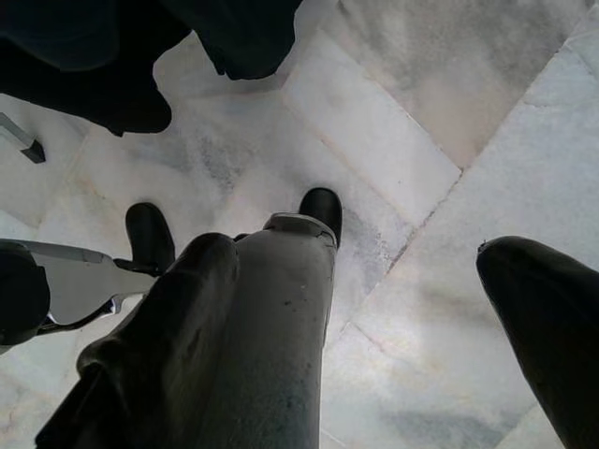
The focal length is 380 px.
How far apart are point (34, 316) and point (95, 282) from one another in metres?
0.106

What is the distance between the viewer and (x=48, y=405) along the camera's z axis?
2.315ft

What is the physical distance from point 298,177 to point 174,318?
54.1cm

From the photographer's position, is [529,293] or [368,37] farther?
[368,37]

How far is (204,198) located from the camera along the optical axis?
2.033ft

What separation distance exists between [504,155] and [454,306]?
24.6 cm

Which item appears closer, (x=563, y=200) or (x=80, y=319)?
(x=80, y=319)

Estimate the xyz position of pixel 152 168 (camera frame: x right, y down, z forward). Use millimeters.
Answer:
(-245, -84, 621)

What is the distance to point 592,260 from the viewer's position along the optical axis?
0.578 meters

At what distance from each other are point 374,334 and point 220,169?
371 millimetres

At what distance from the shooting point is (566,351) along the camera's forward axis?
0.224 feet

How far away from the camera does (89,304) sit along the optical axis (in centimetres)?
41.3

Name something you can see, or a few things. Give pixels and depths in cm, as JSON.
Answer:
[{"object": "marble floor", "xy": [402, 123], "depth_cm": 57.2}]

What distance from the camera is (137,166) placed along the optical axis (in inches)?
24.53

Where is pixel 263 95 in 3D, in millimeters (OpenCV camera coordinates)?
(-58, -193, 588)

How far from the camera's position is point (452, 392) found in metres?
0.625

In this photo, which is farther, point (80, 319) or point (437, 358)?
point (437, 358)

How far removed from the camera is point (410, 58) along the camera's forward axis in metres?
0.561
